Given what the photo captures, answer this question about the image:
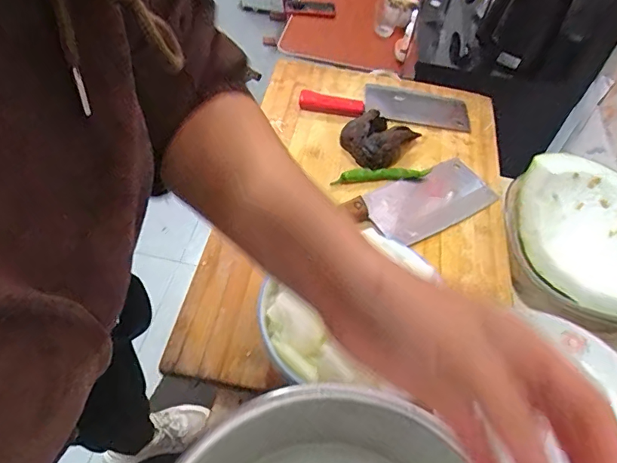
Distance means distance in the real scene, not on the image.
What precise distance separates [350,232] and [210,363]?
30.6 centimetres

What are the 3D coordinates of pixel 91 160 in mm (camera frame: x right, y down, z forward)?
(-94, -31, 210)

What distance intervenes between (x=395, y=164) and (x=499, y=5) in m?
0.441

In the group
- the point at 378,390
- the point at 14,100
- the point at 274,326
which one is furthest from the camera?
the point at 274,326

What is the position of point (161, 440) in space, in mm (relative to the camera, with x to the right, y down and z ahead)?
(-319, 452, 1043)

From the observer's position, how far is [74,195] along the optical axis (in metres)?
0.211

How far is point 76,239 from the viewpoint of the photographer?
0.209 m

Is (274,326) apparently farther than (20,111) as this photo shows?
Yes

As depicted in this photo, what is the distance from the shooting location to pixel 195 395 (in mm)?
1137

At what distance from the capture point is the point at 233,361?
47.9 cm

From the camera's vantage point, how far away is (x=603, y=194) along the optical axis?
57.3cm

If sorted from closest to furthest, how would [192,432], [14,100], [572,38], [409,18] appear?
[14,100] < [572,38] < [192,432] < [409,18]

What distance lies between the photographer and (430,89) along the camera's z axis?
0.790 metres

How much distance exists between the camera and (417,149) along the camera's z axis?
0.682 meters

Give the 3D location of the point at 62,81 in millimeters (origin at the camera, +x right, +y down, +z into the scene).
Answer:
(-99, -60, 193)

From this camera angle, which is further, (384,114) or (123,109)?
(384,114)

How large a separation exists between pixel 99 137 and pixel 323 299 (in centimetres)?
12.2

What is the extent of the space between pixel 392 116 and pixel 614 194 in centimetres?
30.8

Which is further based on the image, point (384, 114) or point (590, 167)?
point (384, 114)

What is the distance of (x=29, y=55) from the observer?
187 mm

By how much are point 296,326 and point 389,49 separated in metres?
1.181

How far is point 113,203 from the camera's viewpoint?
0.726 feet

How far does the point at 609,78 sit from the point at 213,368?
803 millimetres
